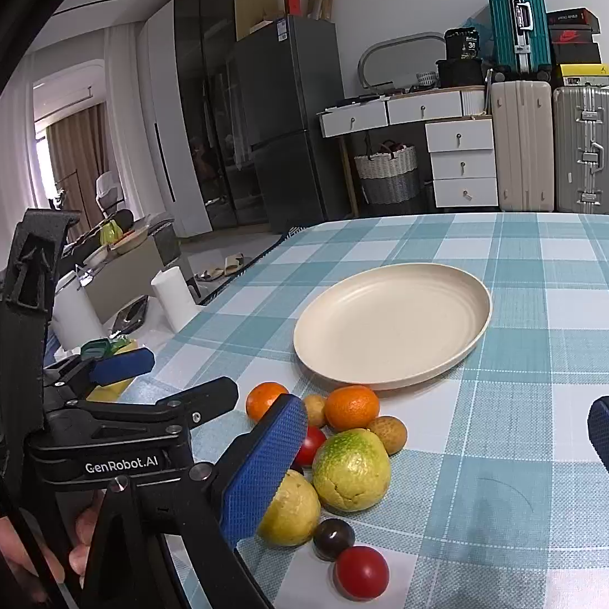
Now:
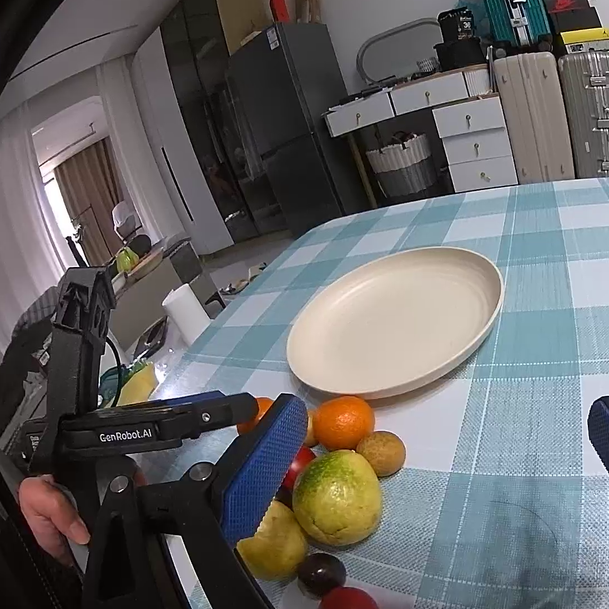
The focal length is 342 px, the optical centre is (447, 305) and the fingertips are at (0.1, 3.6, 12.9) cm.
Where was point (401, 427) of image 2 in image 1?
[401, 415]
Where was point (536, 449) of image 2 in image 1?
[515, 439]
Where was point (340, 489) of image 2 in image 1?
[361, 459]
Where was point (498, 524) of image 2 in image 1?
[485, 496]
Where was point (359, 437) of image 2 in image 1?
[368, 420]
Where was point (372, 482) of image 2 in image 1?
[385, 456]
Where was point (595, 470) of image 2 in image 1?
[564, 457]
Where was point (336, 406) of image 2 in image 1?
[348, 393]
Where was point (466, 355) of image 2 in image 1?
[458, 359]
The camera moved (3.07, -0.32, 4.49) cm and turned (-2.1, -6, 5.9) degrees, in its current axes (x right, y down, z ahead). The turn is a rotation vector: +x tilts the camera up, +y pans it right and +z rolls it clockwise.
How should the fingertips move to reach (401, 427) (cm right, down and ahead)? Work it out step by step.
Match in image 1: (401, 415)
Lens distortion: small
With the camera's turn undone = (401, 415) rotated by (2.1, 6, -5.9) degrees = (448, 403)
Disparity in x = 448 − 401 = 47 px
Pixels from centre = 448 − 447 = 1 px
Depth = (focal length × move right − pixels from centre × move ahead) ÷ disparity = (342 × 3.07 − 1 × 4.49) ÷ 47 = (1049.94 − 4.49) ÷ 47 = 1045.45 ÷ 47 = 22.2 cm
Right of the camera ≈ -3.2 cm
Down from the camera ≈ 8.4 cm
Offset = (right, down, depth) − fingertips = (-3.2, 8.4, 22.2) − (0.1, 3.6, 12.9) = (-3.3, 4.8, 9.3) cm
Between the fingers? no
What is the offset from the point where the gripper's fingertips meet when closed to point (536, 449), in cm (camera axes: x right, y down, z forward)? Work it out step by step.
Match in image 1: (515, 439)
Lens distortion: too large to triangulate
Depth by eye ≈ 18.5 cm
Right of the camera ≈ 5.2 cm
Down from the camera ≈ 8.6 cm
Offset = (right, down, depth) − fingertips = (5.2, 8.6, 18.5) − (0.1, 3.6, 12.9) = (5.1, 5.0, 5.6) cm
Between the fingers? no
